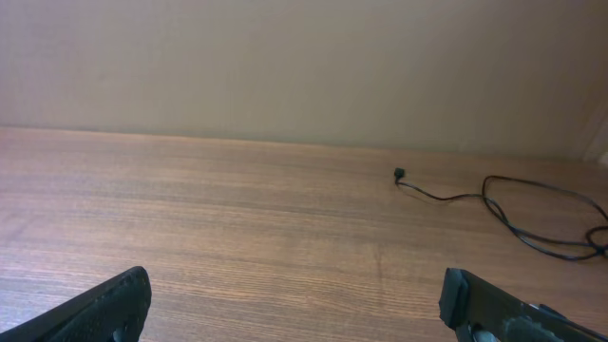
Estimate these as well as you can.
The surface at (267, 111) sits 62 centimetres from the camera.
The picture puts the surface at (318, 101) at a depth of 61 centimetres.
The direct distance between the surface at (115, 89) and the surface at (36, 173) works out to 22 centimetres.
